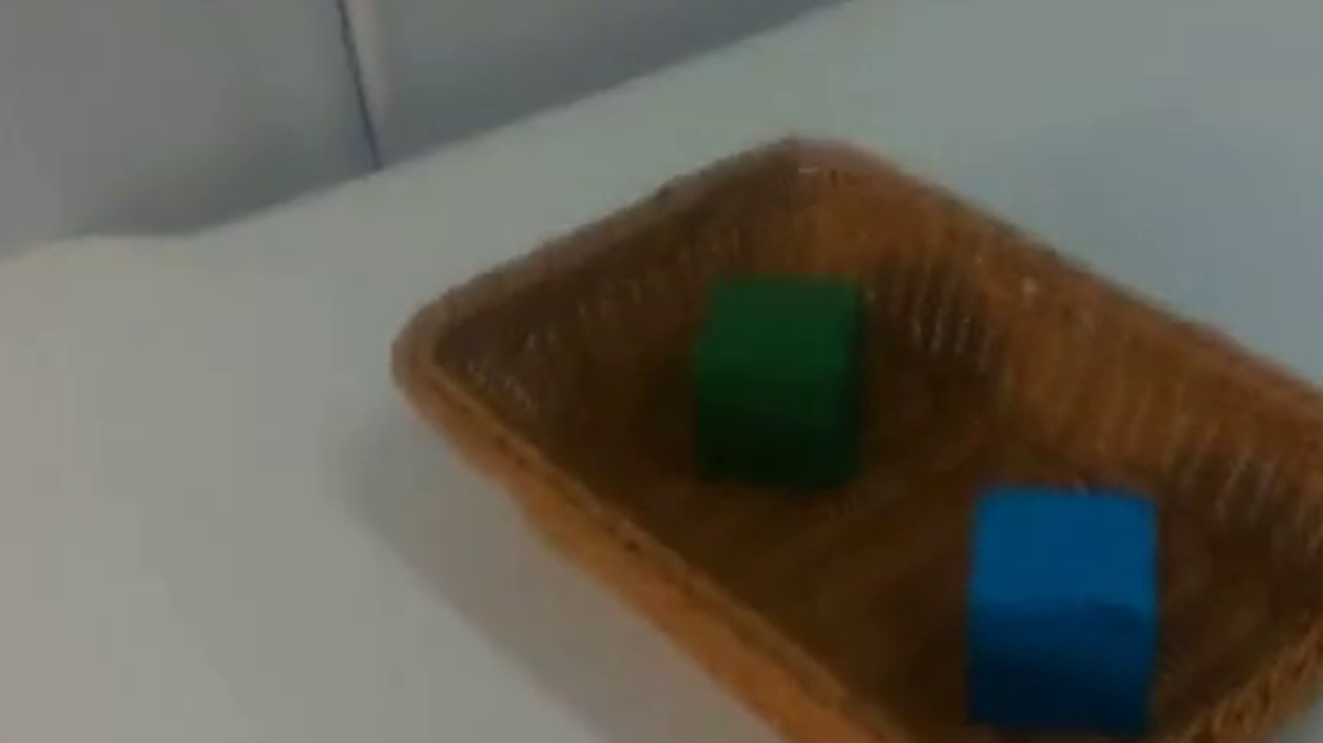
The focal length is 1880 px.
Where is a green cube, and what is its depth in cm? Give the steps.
Location: (781, 394)
Edges: (778, 277), (778, 483)
Apparent size = 483 − 277 = 206 px
Actual size ≈ 6.6 cm
Distance from the camera = focal length × actual size ÷ apparent size = 1880 × 6.6 ÷ 206 = 60.2 cm
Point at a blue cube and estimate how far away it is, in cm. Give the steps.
Location: (1066, 560)
Edges: (1062, 492), (1062, 732)
Apparent size = 732 − 492 = 240 px
Actual size ≈ 6.7 cm
Distance from the camera = focal length × actual size ÷ apparent size = 1880 × 6.7 ÷ 240 = 52.5 cm
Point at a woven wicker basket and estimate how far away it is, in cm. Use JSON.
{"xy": [1312, 523], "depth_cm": 55.5}
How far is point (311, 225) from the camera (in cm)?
74.6
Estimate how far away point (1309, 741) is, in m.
0.54
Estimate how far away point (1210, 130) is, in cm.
80.0
